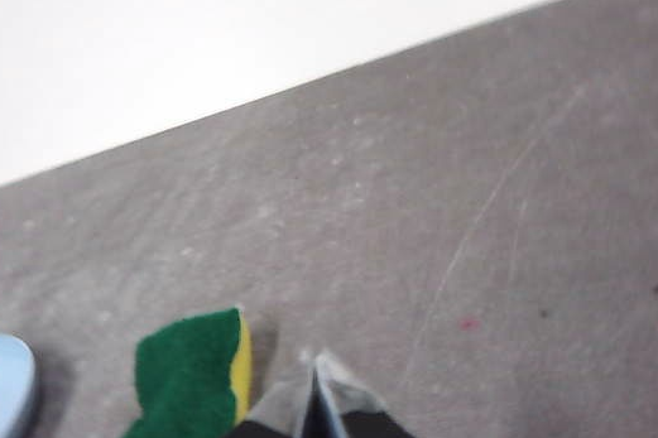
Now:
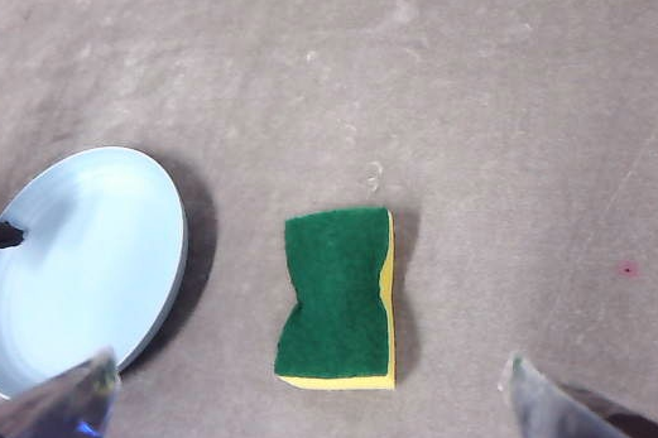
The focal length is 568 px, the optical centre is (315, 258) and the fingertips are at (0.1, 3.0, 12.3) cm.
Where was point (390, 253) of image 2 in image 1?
[244, 351]
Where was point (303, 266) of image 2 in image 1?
[149, 372]
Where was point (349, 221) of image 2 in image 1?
[199, 324]
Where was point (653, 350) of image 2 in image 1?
[507, 378]
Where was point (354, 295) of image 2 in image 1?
[200, 385]
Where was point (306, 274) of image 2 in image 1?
[151, 377]
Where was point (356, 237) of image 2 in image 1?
[206, 336]
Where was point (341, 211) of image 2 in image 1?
[191, 318]
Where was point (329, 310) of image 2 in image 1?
[171, 401]
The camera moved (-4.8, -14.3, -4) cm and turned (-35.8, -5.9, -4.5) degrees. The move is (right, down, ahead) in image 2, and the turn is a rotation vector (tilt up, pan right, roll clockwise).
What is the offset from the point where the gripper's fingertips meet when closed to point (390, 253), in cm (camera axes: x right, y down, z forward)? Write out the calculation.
In image 1: (244, 351)
Lens distortion: small
Corrected for the turn = (244, 351) rotated by (35.8, 5.9, 4.5) degrees = (308, -29)
Disparity in y = -29 - 253 = -282 px
Pixels from centre = -29 - 258 = -287 px
Depth = (focal length * move down - pixels from centre * move ahead) / disparity = (568 * (-14.3) - (-287) * (-4)) / (-282) = (-8122.4 - 1148) / (-282) = -9270.4 / (-282) = 32.9 cm
Right of the camera = (x - centre x) * depth / focal length = (390 - 315) * 32.9 / 568 = 4.3 cm
Down from the camera = (y - centre y) * depth / focal length = (253 - 258) * 32.9 / 568 = -0.3 cm
From the fingertips = (right, down, depth) - fingertips = (4.3, -0.3, 32.9) - (0.1, 3.0, 12.3) = (4.2, -3.3, 20.6) cm
Would closing now pinch that exact spot? no
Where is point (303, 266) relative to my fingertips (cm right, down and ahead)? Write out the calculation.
In image 1: (149, 372)
Lens distortion: small
Corrected for the turn = (149, 372) rotated by (35.8, 5.9, 4.5) degrees = (208, -11)
Disparity in y = -11 - 266 = -277 px
Pixels from centre = -11 - 258 = -269 px
Depth = (focal length * move down - pixels from centre * move ahead) / disparity = (568 * (-14.3) - (-269) * (-4)) / (-277) = (-8122.4 - 1076) / (-277) = -9198.4 / (-277) = 33.2 cm
Right of the camera = (x - centre x) * depth / focal length = (303 - 315) * 33.2 / 568 = -0.7 cm
Down from the camera = (y - centre y) * depth / focal length = (266 - 258) * 33.2 / 568 = 0.5 cm
From the fingertips = (right, down, depth) - fingertips = (-0.7, 0.5, 33.2) - (0.1, 3.0, 12.3) = (-0.8, -2.5, 20.9) cm
Would closing now pinch that exact spot? no
